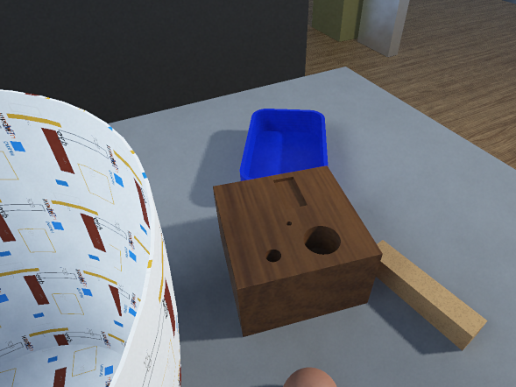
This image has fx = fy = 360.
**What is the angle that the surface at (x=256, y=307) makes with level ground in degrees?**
90

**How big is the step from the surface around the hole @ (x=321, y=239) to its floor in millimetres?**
28

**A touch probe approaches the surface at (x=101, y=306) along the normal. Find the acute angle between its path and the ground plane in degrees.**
15

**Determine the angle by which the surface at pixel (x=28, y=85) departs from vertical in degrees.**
0

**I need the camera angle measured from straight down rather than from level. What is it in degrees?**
48

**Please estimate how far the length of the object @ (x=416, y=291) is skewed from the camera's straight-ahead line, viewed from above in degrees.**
34

